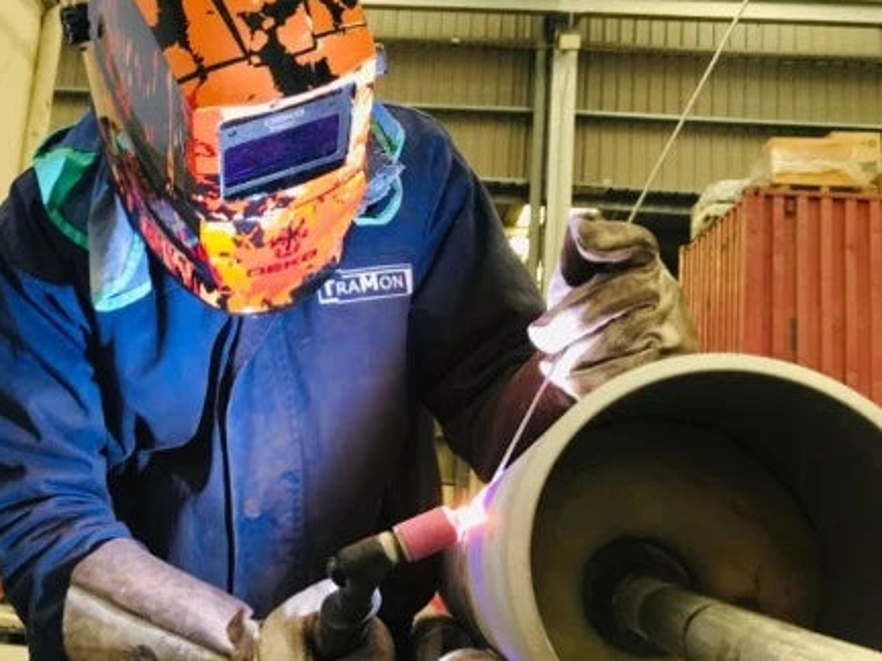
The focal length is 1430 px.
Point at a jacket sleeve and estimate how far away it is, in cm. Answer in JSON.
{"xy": [33, 419], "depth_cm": 114.8}
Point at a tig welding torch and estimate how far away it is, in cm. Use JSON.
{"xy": [376, 570], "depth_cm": 89.8}
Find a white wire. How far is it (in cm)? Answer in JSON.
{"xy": [682, 121], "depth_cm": 109.9}
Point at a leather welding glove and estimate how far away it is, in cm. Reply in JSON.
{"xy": [219, 647], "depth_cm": 102.6}
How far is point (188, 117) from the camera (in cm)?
108.9
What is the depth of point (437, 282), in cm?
124.4
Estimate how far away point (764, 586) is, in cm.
92.5
